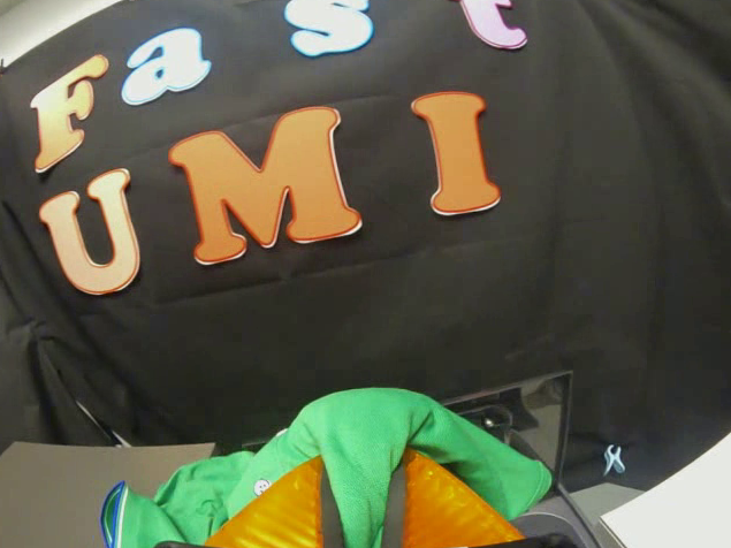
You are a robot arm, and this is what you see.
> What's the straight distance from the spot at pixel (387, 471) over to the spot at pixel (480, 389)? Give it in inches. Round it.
Roughly 34 in.
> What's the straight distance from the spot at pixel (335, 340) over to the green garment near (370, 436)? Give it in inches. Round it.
Roughly 29 in.
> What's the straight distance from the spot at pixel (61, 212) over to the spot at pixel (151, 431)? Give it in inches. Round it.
Roughly 32 in.
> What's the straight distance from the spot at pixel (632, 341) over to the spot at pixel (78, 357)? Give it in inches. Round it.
Roughly 63 in.
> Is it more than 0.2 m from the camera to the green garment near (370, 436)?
No.
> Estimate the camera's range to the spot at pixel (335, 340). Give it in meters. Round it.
Roughly 0.86 m.
